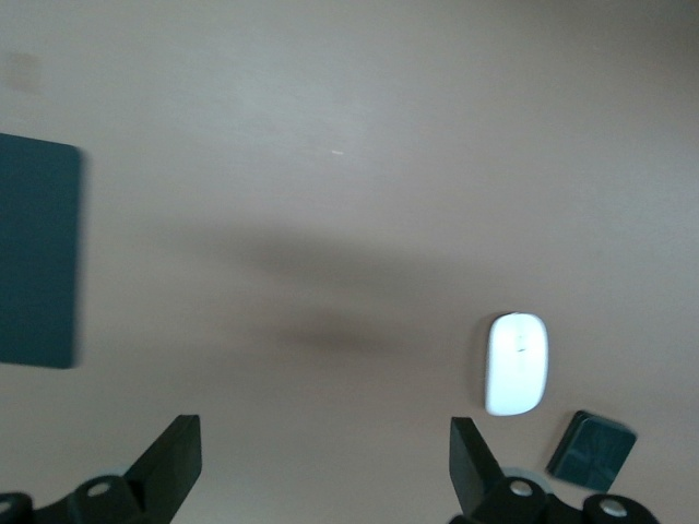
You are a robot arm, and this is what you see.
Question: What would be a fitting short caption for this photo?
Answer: Gripper above a nearly empty tabletop

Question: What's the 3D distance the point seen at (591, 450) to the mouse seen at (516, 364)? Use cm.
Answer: approximately 15.5 centimeters

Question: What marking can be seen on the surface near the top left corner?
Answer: There is a faint, brownish, squarish patch on the surface.

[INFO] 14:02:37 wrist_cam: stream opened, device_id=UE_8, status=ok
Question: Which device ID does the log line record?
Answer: The log line records the device ID UE_8.

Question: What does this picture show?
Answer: It shows a pale surface seen from above, with a white computer mouse, a small dark rectangular object and part of a dark flat item, and two black gripper fingers at the bottom edge.

